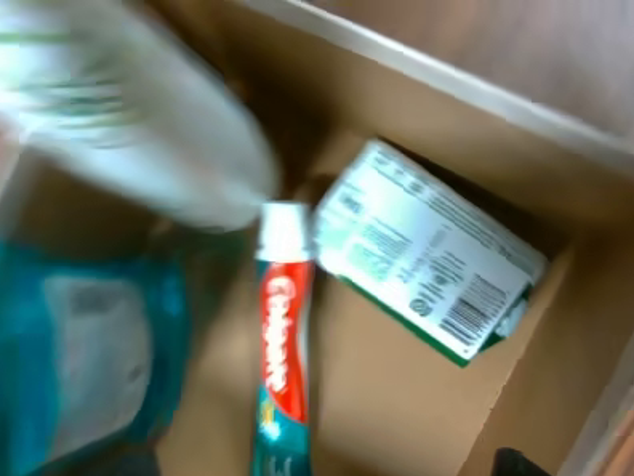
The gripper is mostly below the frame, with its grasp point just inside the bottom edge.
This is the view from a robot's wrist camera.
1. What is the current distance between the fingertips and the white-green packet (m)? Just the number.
0.129
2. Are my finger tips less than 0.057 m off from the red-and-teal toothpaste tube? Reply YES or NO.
NO
